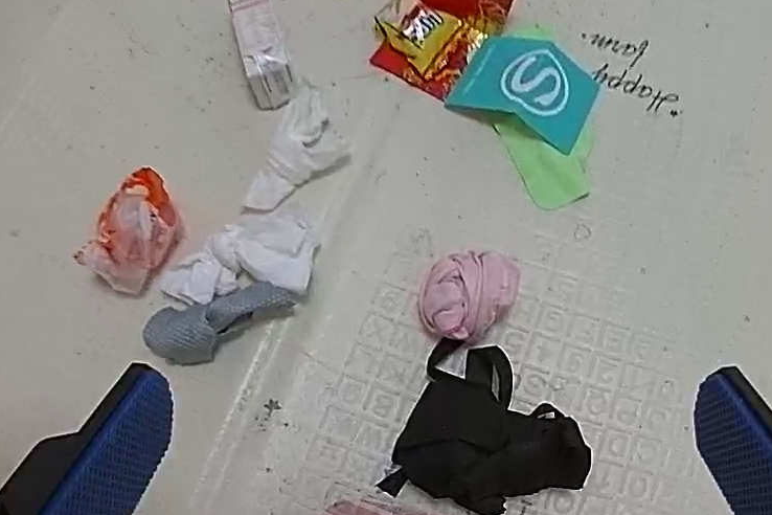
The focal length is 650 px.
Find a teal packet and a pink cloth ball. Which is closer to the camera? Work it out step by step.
Teal packet: pixel (522, 90), depth ≈ 52.7 cm
Pink cloth ball: pixel (469, 294), depth ≈ 42.9 cm
Compare the depths: 42.9 < 52.7
Answer: pink cloth ball
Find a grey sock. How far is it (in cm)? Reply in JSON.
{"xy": [213, 321], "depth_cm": 44.2}
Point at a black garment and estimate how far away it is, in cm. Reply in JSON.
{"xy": [491, 447], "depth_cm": 37.6}
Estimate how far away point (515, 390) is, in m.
0.45
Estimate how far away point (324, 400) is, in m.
0.45
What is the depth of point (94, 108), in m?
0.57
